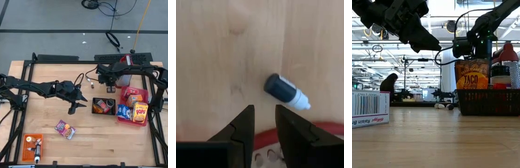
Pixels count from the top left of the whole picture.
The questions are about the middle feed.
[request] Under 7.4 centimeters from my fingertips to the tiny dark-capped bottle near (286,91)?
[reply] Yes.
